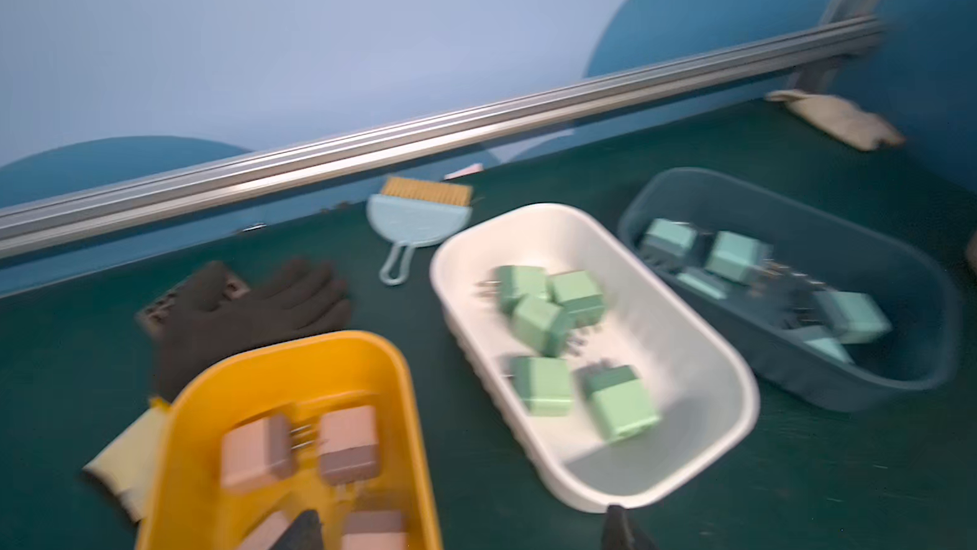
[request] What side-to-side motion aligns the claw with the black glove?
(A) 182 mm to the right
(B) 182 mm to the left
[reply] (B)
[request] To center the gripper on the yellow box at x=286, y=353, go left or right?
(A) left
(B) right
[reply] (A)
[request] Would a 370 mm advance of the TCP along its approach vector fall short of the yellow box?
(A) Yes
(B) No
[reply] (B)
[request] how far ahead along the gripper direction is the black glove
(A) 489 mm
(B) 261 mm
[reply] (B)
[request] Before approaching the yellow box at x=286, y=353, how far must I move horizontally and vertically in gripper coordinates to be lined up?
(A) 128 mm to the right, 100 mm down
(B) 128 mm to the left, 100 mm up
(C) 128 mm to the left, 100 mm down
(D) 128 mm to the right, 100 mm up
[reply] (C)
